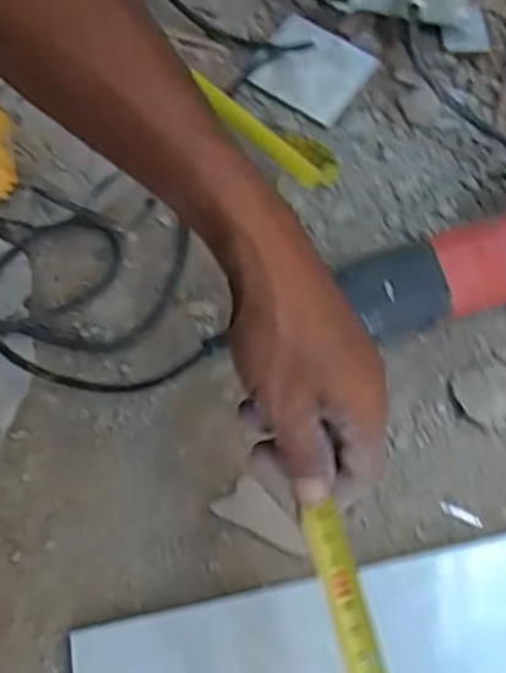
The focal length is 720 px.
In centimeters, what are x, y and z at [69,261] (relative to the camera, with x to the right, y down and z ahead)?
(-14.7, -6.3, 58.8)

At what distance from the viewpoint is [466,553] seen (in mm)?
489

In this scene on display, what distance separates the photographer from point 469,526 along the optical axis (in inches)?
20.13

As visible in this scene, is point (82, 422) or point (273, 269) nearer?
point (273, 269)

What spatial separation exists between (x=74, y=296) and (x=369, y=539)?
28.4cm

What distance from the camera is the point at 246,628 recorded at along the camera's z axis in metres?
0.478

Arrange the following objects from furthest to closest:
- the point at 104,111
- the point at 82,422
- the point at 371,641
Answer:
1. the point at 82,422
2. the point at 371,641
3. the point at 104,111

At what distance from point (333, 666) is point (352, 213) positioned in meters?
0.324

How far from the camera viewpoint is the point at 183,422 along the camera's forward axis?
548 millimetres

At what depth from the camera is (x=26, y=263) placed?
0.578 meters

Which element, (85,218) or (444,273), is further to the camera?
(85,218)

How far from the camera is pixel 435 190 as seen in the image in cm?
58.3

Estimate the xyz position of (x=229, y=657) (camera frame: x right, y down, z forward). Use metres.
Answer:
(-0.013, 0.194, 0.473)

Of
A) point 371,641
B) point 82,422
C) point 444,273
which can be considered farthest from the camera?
point 82,422

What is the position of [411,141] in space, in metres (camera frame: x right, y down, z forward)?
(0.136, -0.169, 0.595)

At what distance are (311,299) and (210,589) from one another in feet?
0.917

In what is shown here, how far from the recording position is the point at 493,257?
0.499 m

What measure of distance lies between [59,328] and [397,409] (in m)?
0.264

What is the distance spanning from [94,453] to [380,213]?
289 millimetres

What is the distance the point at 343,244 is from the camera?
0.578 metres

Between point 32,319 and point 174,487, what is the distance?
0.547 feet

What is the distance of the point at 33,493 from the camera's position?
54.2 cm
